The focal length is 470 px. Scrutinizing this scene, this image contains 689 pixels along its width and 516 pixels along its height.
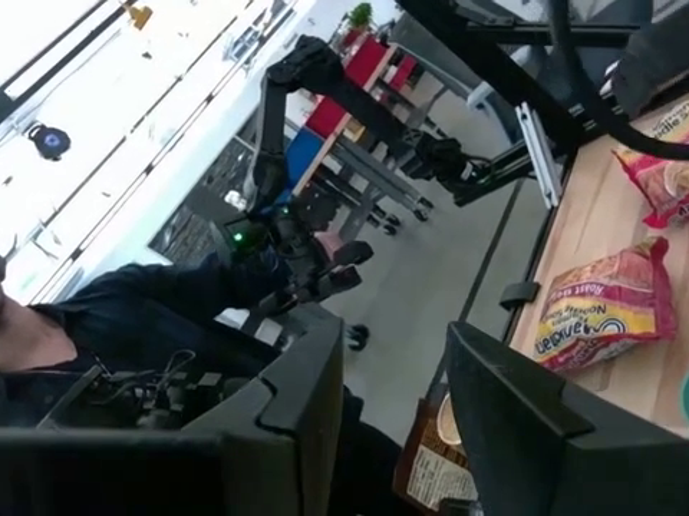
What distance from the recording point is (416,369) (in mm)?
2369

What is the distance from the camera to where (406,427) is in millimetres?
2127

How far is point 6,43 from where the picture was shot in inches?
90.59

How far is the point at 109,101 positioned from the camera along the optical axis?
3.686 metres

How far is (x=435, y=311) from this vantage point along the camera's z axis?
2593 millimetres

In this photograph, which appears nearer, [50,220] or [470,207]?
[470,207]

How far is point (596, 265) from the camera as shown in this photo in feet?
1.387

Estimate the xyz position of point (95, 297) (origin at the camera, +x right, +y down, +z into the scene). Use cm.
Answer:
(-42.4, 6.7, 79.7)

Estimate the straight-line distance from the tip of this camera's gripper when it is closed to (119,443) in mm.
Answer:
80

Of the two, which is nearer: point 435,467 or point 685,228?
point 435,467

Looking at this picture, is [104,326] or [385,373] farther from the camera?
[385,373]

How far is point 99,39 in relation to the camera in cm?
238.4

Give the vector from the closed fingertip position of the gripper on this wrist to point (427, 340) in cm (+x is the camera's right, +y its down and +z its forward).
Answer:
(42.8, 42.1, 236.5)

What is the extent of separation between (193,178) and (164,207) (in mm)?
350

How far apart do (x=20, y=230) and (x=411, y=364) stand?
2.996 meters

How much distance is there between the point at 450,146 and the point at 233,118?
3.755m

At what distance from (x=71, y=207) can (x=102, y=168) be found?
38.7 centimetres

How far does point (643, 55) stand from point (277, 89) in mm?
622

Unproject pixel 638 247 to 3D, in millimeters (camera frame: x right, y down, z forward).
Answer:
(255, -9, 398)

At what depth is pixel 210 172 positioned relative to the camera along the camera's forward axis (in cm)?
411.6

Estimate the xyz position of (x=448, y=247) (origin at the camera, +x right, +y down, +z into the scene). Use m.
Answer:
(0.672, -0.068, 2.992)

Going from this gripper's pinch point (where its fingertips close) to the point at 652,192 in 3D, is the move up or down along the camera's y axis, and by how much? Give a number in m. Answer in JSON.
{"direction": "up", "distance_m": 0.079}

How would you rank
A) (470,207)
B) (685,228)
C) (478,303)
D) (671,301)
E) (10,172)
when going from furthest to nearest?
1. (10,172)
2. (470,207)
3. (478,303)
4. (685,228)
5. (671,301)

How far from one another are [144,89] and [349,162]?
5.970 ft

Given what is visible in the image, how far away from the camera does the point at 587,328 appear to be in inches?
14.84

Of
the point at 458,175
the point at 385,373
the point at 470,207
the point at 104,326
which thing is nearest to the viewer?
the point at 104,326

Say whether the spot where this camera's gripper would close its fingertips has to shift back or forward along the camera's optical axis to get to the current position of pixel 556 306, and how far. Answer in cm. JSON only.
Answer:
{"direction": "forward", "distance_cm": 31.7}
